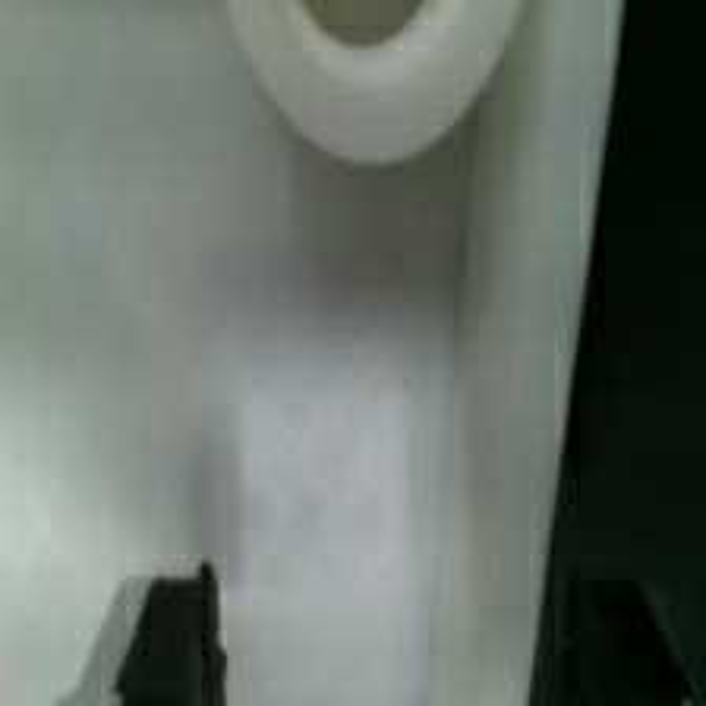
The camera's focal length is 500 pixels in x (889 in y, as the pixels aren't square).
**Now find how far pixel column 657, row 531 is from pixel column 445, row 676.
A. 87 millimeters B. 48 millimeters C. 158 millimeters**
B

**Give me the depth of pixel column 70, row 203.
A. 30 millimeters B. 50 millimeters C. 83 millimeters**
C

**depth from camera for pixel column 657, row 531
A. 106 millimeters B. 188 millimeters**
A

**distance from camera to pixel column 682, row 537?
A. 11 millimeters B. 24 millimeters C. 107 millimeters D. 50 millimeters**
C

**If I'm looking through this camera, how far away is pixel column 625, row 439?
A. 102 millimeters B. 48 millimeters C. 217 millimeters D. 22 millimeters**
A

**please estimate depth for pixel column 105, row 187
A. 83 millimeters B. 55 millimeters**
A

